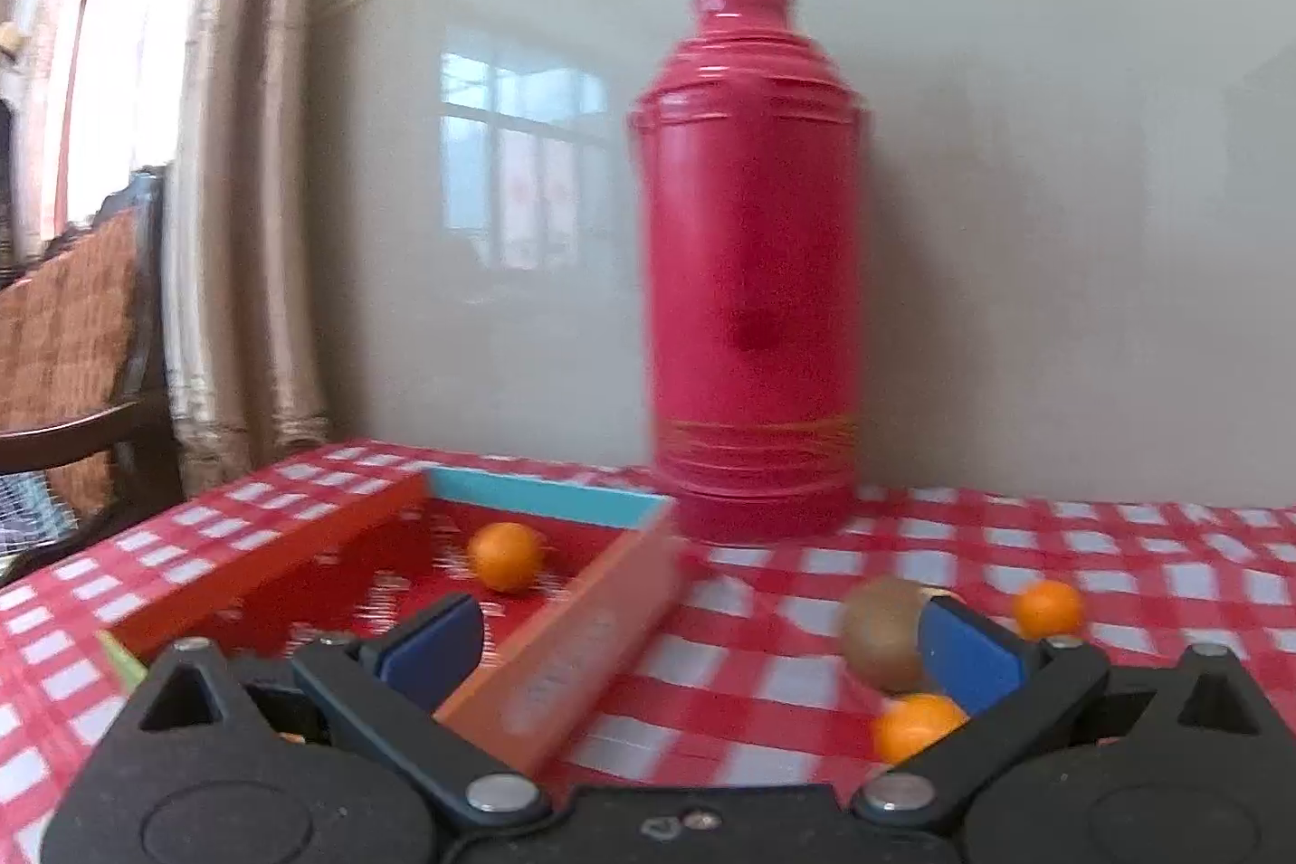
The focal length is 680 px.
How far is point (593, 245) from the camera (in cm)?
59.1
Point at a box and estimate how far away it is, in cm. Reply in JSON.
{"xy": [360, 568], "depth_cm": 35.1}
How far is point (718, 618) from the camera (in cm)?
34.7
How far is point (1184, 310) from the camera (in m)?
0.432
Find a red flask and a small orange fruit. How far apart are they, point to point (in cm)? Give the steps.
Red flask: at (748, 127), depth ≈ 33.2 cm
Small orange fruit: at (1049, 609), depth ≈ 29.2 cm
Difference across the image ≈ 28.8 cm
Depth difference = 33.2 − 29.2 = 4.0 cm
Distance = √(difference across the image² + depth difference²) = √(28.8² + 4.0²) = 29.1 cm
